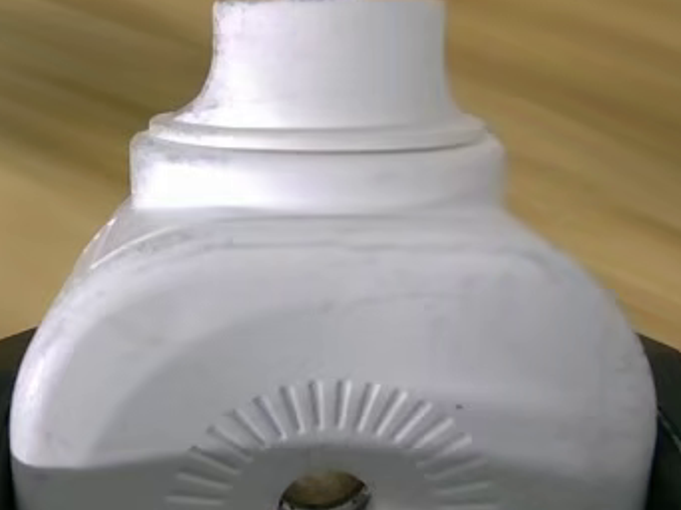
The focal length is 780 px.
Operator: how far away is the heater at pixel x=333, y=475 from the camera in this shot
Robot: 0.07 meters
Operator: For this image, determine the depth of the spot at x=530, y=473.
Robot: 0.07 meters
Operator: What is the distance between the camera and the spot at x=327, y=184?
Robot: 0.07 meters
